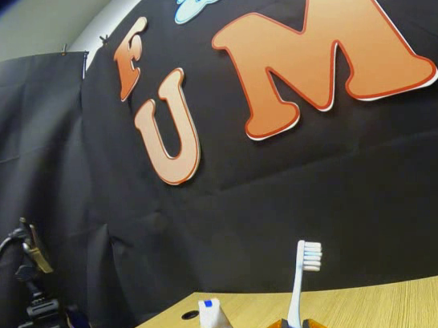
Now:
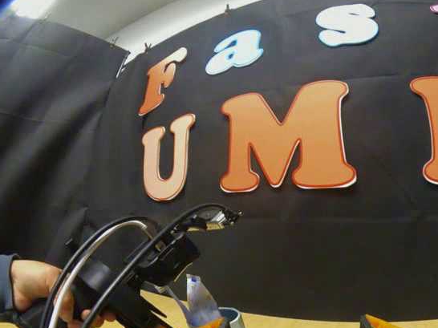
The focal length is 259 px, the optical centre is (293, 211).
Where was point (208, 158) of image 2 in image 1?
[219, 108]
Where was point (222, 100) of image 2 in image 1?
[209, 38]
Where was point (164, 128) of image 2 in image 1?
[152, 100]
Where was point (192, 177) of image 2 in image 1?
[206, 139]
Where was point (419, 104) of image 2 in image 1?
out of view
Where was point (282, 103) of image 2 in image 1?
[292, 11]
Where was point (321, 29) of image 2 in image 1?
out of view
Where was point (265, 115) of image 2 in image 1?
[275, 29]
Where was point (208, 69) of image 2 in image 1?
[178, 19]
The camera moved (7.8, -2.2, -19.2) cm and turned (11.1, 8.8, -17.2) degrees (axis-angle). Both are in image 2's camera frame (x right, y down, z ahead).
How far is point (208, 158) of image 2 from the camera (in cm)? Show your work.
In image 1: (219, 108)
Lens distortion: too large to triangulate
Depth by eye ≈ 69.0 cm
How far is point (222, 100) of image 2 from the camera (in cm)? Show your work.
In image 1: (209, 38)
Lens distortion: too large to triangulate
Depth by eye ≈ 67.5 cm
